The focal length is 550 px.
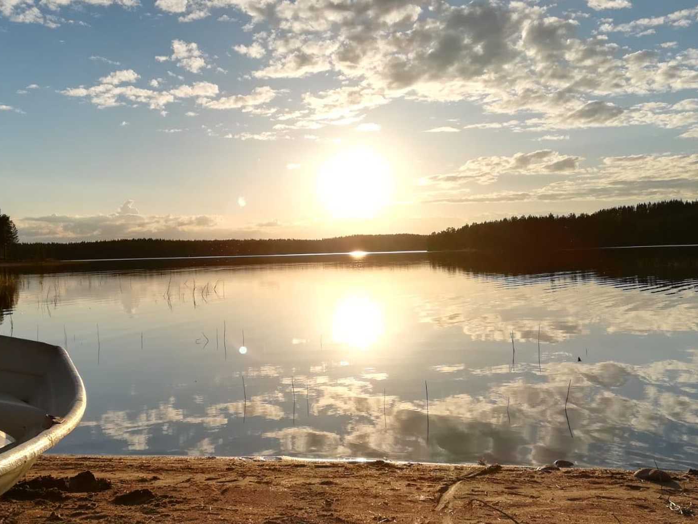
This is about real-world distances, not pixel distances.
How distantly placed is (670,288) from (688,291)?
169 cm

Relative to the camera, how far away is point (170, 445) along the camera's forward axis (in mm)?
8564

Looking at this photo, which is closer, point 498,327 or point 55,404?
point 55,404

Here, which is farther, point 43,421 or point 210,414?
point 210,414

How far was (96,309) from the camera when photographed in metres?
27.0

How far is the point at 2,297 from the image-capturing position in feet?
113

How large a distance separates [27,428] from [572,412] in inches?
343

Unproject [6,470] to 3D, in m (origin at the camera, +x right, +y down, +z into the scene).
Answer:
(-2.15, 1.31, 3.26)

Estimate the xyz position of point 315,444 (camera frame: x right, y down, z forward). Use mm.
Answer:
(-543, 2862, 8571)

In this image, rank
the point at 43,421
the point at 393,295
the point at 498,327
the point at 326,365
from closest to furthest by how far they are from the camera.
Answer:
the point at 43,421 → the point at 326,365 → the point at 498,327 → the point at 393,295

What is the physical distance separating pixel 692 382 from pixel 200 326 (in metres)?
16.0

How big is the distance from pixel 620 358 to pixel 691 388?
2.91m

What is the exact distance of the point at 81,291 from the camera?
1484 inches

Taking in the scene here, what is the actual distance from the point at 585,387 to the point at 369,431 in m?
5.22

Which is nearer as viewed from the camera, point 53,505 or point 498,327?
point 53,505

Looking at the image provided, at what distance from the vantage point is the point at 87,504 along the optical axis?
5.59 meters

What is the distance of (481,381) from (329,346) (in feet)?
19.8

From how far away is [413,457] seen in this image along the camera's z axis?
26.5 feet

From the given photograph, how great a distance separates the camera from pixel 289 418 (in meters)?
9.86

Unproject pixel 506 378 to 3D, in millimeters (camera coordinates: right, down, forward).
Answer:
(3484, 2606, 12615)

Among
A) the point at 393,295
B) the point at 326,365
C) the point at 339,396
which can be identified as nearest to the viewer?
the point at 339,396

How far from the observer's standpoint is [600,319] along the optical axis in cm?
2138

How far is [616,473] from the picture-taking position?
7.18 meters
